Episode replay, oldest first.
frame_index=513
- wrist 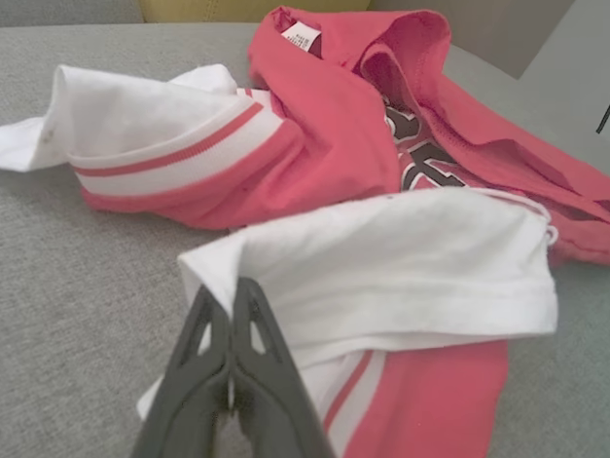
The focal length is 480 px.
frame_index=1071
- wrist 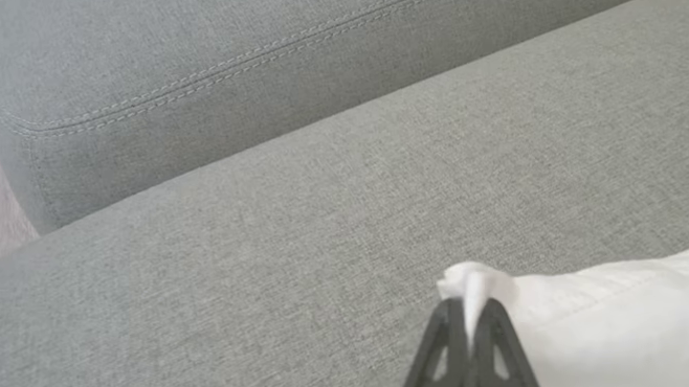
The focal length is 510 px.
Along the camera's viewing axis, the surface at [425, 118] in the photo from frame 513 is 28.7 centimetres out.
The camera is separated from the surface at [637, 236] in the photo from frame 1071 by 16.1 centimetres.
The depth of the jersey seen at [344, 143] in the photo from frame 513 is 18.6 centimetres.
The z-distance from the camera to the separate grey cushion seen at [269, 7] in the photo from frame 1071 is 38.9 centimetres.
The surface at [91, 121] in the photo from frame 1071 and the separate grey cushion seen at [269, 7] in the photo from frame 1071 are 13.6 centimetres apart.
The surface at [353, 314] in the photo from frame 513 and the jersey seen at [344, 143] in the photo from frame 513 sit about 7.4 centimetres from each other.
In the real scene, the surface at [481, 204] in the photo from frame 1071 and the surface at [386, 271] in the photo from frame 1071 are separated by 4.5 centimetres, point to point.
